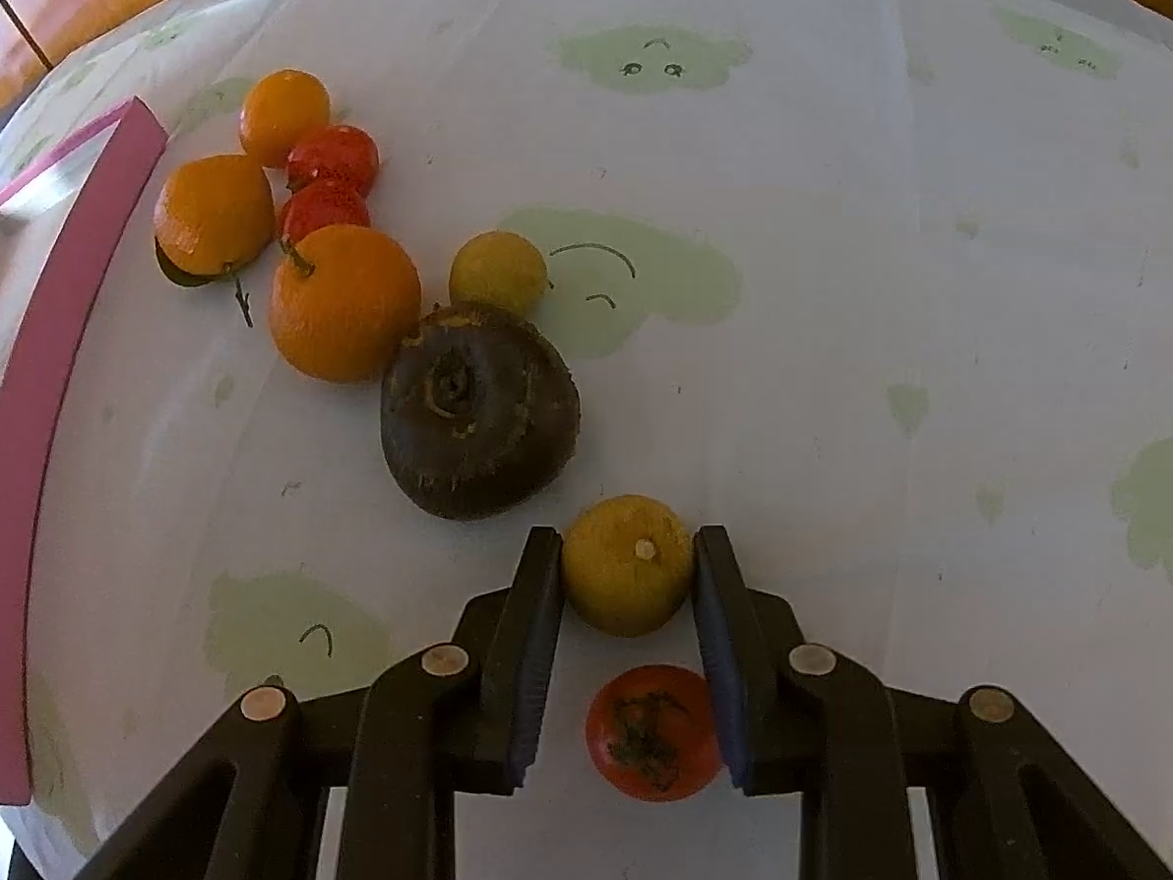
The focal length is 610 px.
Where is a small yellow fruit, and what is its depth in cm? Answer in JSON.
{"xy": [627, 564], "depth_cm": 10.7}
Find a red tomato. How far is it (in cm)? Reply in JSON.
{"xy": [651, 731], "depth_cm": 9.1}
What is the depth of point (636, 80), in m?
0.190
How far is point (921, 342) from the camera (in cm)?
13.9
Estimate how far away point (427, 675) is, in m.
0.075
